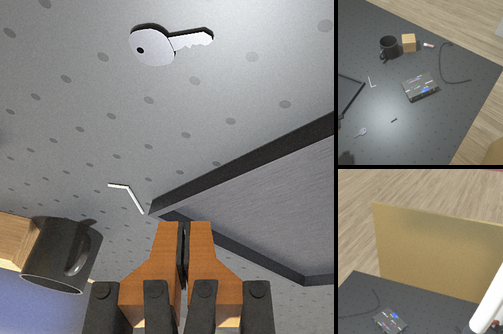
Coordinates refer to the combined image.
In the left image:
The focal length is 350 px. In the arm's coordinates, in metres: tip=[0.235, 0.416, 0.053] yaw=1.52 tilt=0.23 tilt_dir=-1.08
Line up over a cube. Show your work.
Cube: at (9, 239)
Going straight down, the gripper lands at: (232, 47)
Error right in the image ~ -0.281 m
Error up in the image ~ -0.324 m
Image right, in the arm's axes = (cos(yaw), sin(yaw)) = (cos(1.52), sin(1.52)) = (0.051, 0.999)
Image up, in the arm's axes = (-sin(yaw), cos(yaw)) = (-0.999, 0.051)
Move = error right * image right + error up * image up = -0.281 * (0.051, 0.999) + (-0.324) * (-0.999, 0.051) = (0.309, -0.297) m
Goal = tip + move = (0.235, 0.416) + (0.309, -0.297) = (0.544, 0.119) m
Distance to move = sqrt(0.309**2 + (-0.297)**2) = 0.429 m
Already lined up (within 0.02 m)? 0.429 >= 0.02, so no
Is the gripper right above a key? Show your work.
Key: at (163, 43)
Going straight down, the gripper lands at: (232, 47)
Error right in the image ~ -0.036 m
Error up in the image ~ 0.000 m
Image right, in the arm's axes = (cos(yaw), sin(yaw)) = (cos(1.52), sin(1.52)) = (0.051, 0.999)
Image up, in the arm's axes = (-sin(yaw), cos(yaw)) = (-0.999, 0.051)
Move = error right * image right + error up * image up = -0.036 * (0.051, 0.999) + 0.000 * (-0.999, 0.051) = (-0.002, -0.036) m
Goal = tip + move = (0.235, 0.416) + (-0.002, -0.036) = (0.233, 0.380) m
Distance to move = sqrt((-0.002)**2 + (-0.036)**2) = 0.036 m
Lined up (within 0.02 m)? 0.036 >= 0.02, so no
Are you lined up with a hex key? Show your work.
Hex key: at (130, 192)
Going straight down, the gripper lands at: (232, 47)
Error right in the image ~ -0.094 m
Error up in the image ~ -0.184 m
Image right, in the arm's axes = (cos(yaw), sin(yaw)) = (cos(1.52), sin(1.52)) = (0.051, 0.999)
Image up, in the arm's axes = (-sin(yaw), cos(yaw)) = (-0.999, 0.051)
Move = error right * image right + error up * image up = -0.094 * (0.051, 0.999) + (-0.184) * (-0.999, 0.051) = (0.179, -0.103) m
Goal = tip + move = (0.235, 0.416) + (0.179, -0.103) = (0.414, 0.313) m
Distance to move = sqrt(0.179**2 + (-0.103)**2) = 0.207 m
Lined up (within 0.02 m)? 0.207 >= 0.02, so no
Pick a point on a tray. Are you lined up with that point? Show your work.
Tray: at (328, 197)
Going straight down, the gripper lands at: (232, 47)
Error right in the image ~ 0.083 m
Error up in the image ~ -0.129 m
Image right, in the arm's axes = (cos(yaw), sin(yaw)) = (cos(1.52), sin(1.52)) = (0.051, 0.999)
Image up, in the arm's axes = (-sin(yaw), cos(yaw)) = (-0.999, 0.051)
Move = error right * image right + error up * image up = 0.083 * (0.051, 0.999) + (-0.129) * (-0.999, 0.051) = (0.133, 0.076) m
Goal = tip + move = (0.235, 0.416) + (0.133, 0.076) = (0.368, 0.492) m
Distance to move = sqrt(0.133**2 + 0.076**2) = 0.153 m
Lined up (within 0.02 m)? 0.153 >= 0.02, so no
